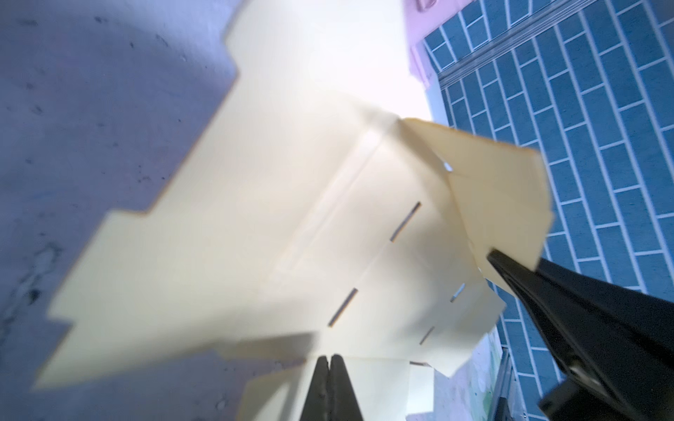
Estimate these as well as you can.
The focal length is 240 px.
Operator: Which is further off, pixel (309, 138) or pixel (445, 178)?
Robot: pixel (445, 178)
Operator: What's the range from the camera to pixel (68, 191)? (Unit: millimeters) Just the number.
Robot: 78
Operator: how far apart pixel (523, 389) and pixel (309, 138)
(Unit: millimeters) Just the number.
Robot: 852
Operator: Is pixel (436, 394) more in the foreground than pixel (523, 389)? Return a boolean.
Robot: true
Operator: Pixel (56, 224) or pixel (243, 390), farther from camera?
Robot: pixel (243, 390)
